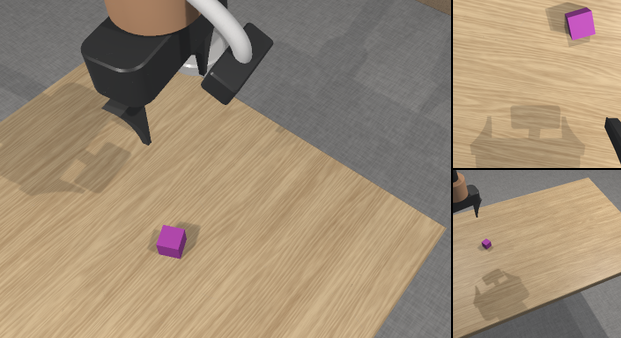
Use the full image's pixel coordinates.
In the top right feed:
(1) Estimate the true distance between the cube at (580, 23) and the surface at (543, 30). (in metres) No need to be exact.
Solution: Approximately 0.05 metres.
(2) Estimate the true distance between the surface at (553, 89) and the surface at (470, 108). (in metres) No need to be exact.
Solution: Approximately 0.13 metres.
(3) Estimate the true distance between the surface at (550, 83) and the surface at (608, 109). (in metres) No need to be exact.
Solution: Approximately 0.10 metres.
